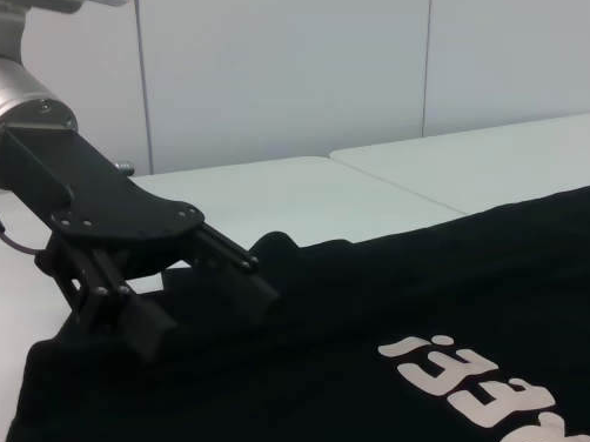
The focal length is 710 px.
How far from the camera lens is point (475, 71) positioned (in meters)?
1.035

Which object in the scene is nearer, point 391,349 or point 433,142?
point 391,349

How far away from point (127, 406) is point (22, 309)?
169 millimetres

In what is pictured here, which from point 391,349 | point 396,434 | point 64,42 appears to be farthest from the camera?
point 64,42

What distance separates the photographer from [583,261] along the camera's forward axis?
1.827ft

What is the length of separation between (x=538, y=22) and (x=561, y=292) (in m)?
0.671

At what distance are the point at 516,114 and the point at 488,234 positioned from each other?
1.749 ft

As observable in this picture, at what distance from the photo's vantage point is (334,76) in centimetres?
95.0

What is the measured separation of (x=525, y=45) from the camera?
1056mm

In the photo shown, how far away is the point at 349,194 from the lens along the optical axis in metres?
0.747

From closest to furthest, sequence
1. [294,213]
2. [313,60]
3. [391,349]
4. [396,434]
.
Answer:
1. [396,434]
2. [391,349]
3. [294,213]
4. [313,60]

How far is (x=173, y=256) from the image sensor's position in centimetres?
36.7

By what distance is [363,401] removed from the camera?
37.9 cm

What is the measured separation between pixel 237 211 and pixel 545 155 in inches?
16.83

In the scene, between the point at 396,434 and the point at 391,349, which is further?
the point at 391,349

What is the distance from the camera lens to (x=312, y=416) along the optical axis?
14.48 inches

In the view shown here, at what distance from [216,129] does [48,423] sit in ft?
1.917

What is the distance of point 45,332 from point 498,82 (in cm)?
79.6

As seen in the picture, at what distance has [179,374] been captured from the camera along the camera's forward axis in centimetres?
40.7

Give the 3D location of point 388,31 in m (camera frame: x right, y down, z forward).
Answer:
(0.126, -0.257, 0.961)

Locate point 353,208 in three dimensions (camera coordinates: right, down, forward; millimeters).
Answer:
(58, -12, 703)

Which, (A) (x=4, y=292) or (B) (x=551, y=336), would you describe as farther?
(A) (x=4, y=292)

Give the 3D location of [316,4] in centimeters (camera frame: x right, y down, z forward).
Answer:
(2.8, -27.6, 91.1)
